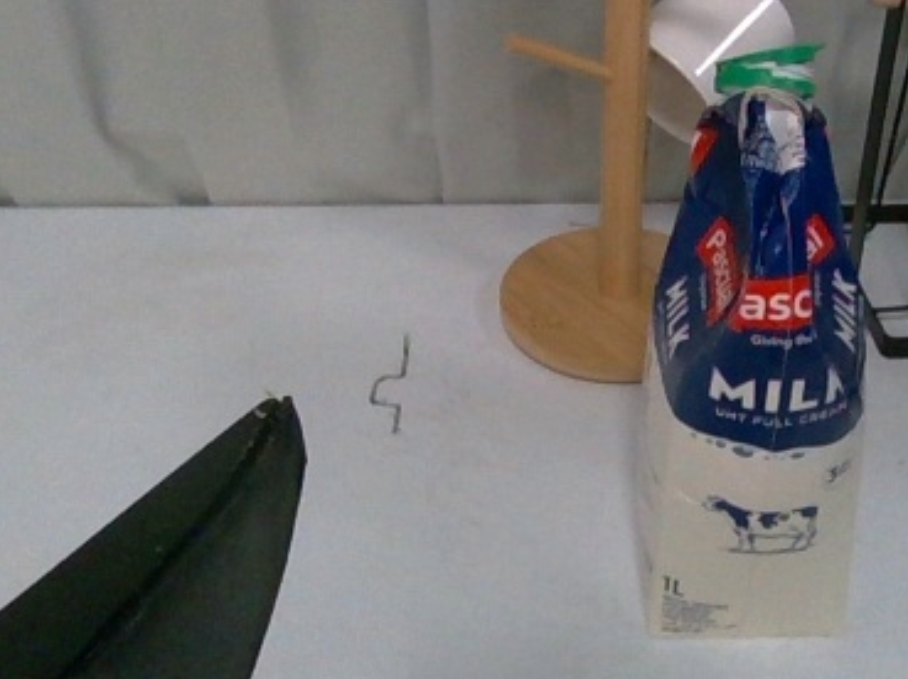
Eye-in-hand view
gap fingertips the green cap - 20.7 cm
